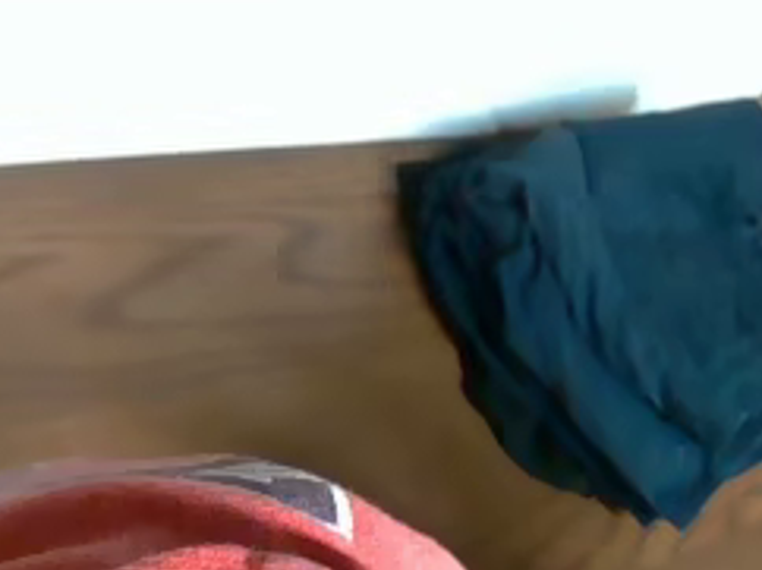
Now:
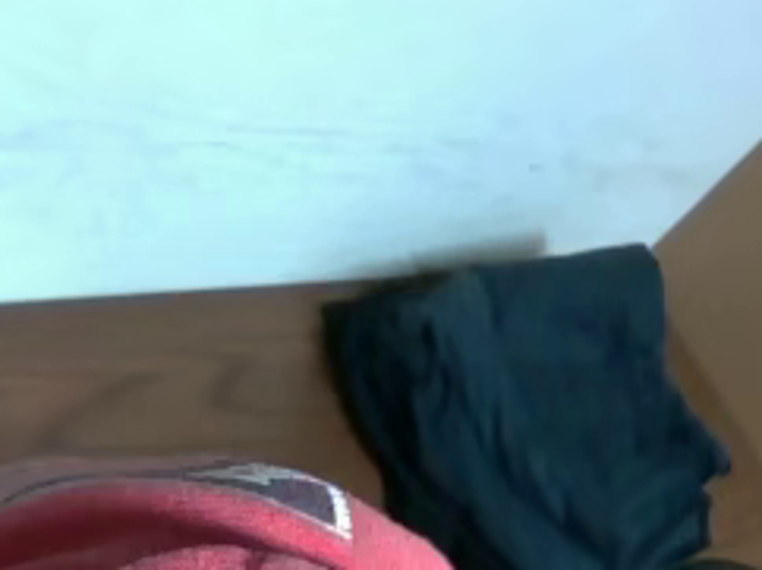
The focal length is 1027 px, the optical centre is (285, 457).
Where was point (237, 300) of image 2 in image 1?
[304, 159]
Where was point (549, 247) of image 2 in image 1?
[643, 102]
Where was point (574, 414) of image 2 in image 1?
[672, 288]
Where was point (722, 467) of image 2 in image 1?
out of view
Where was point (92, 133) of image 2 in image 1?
out of view
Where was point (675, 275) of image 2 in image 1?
out of view
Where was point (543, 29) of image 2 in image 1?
out of view
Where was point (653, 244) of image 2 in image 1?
out of view
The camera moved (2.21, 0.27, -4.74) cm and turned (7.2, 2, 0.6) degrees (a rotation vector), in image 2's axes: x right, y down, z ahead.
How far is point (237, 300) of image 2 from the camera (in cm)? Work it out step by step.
In image 1: (304, 159)
Lens distortion: small
Corrected for the turn = (304, 159) rotated by (-7.2, -2, -0.6) degrees = (266, 295)
Parallax in x = 266 − 237 = 29 px
Pixels from centre = 266 − 285 = -19 px
Depth = (focal length × move right − pixels from centre × move ahead) / parallax = (1027 × 2.21 − (-19) × (-4.74)) / 29 = (2269.67 − 90.06) / 29 = 2179.61 / 29 = 75.2 cm
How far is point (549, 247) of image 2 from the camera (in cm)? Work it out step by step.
In image 1: (643, 102)
Lens distortion: small
Corrected for the turn = (643, 102) rotated by (-7.2, -2, -0.6) degrees = (589, 241)
Parallax in x = 589 − 549 = 40 px
Pixels from centre = 589 − 285 = 304 px
Depth = (focal length × move right − pixels from centre × move ahead) / parallax = (1027 × 2.21 − 304 × (-4.74)) / 40 = (2269.67 − (-1440.96)) / 40 = 3710.63 / 40 = 92.8 cm
